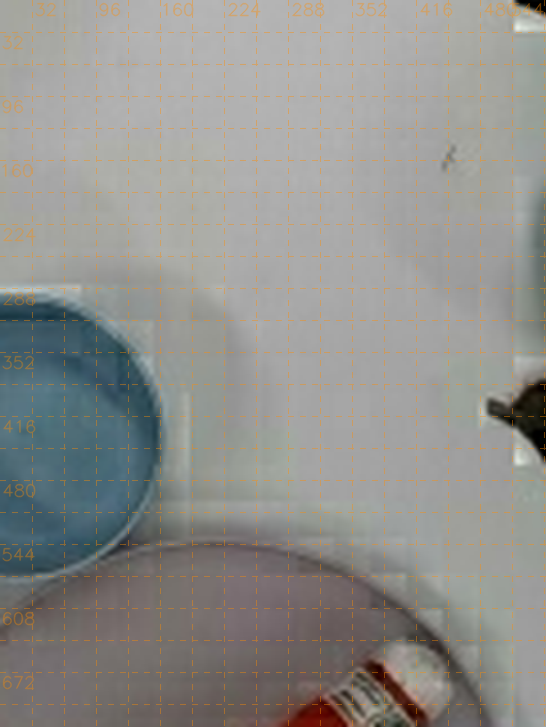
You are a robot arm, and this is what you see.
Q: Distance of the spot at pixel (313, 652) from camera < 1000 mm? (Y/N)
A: Y
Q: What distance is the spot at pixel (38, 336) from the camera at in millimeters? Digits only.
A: 504
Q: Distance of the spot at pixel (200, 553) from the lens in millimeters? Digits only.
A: 502
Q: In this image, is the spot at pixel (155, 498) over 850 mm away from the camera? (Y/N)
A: N
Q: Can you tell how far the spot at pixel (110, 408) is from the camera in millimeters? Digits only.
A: 507
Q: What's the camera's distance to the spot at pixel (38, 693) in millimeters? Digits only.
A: 498
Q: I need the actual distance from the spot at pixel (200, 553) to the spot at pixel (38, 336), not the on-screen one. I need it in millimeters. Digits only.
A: 97
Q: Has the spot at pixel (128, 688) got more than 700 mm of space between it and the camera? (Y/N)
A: N
